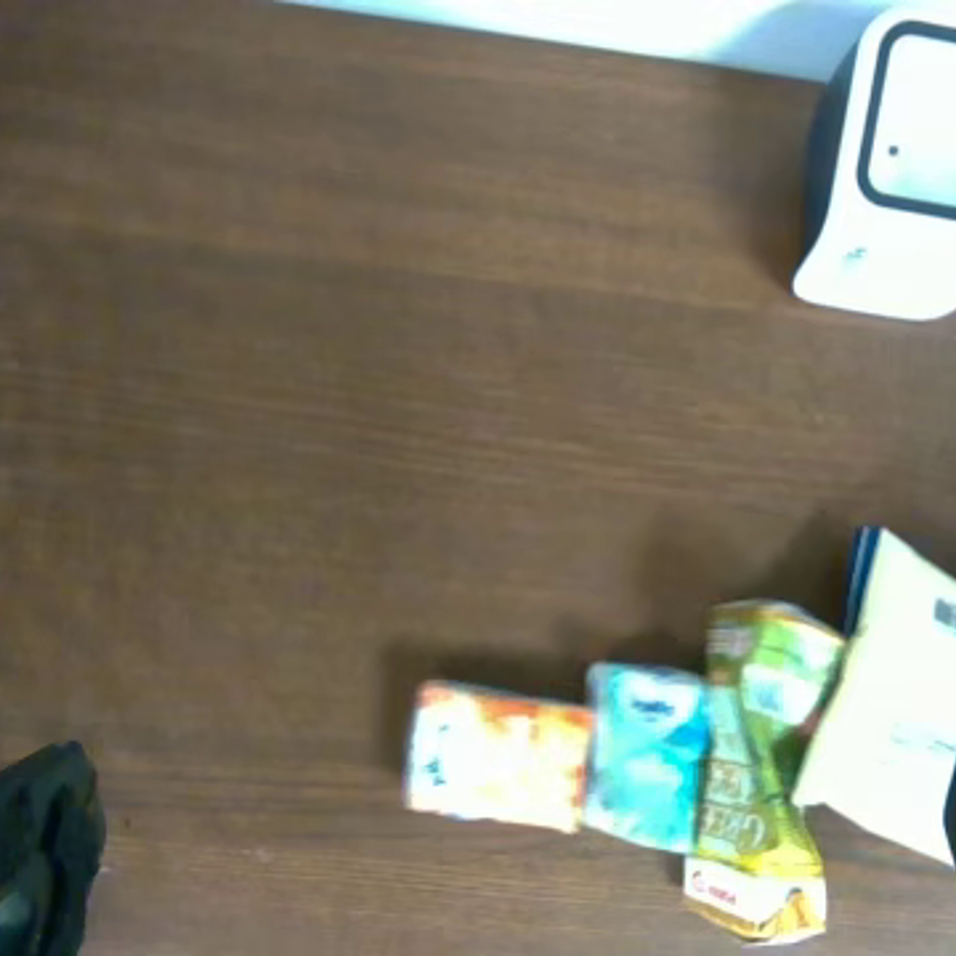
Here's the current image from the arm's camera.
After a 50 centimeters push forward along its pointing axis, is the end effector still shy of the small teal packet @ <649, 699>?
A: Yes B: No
B
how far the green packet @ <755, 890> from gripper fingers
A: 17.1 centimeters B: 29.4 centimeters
B
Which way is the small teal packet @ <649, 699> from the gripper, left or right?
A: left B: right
B
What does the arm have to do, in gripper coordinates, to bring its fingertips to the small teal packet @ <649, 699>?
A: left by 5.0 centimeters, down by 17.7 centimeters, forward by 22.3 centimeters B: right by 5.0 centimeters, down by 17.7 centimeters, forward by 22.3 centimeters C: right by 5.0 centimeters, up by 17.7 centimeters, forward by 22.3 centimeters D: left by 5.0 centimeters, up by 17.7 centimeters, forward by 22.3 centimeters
B
